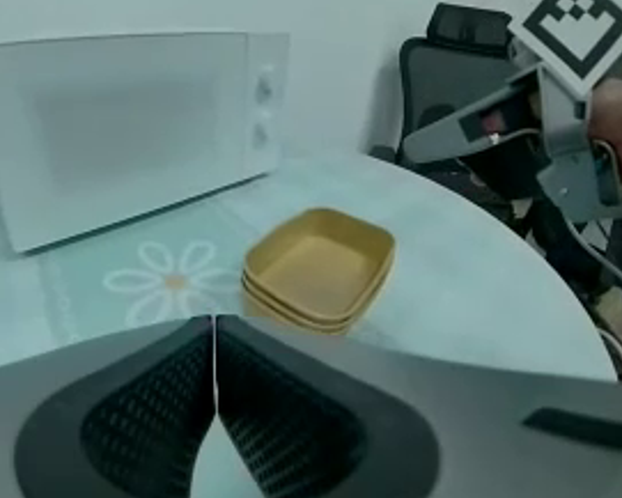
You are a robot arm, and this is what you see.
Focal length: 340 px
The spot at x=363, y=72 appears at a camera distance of 124.1 centimeters.
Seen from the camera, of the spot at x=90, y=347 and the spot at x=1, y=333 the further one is the spot at x=1, y=333.
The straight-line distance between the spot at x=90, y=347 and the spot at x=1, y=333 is 29.1 centimeters.
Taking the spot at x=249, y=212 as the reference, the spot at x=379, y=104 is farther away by 90.8 centimeters.
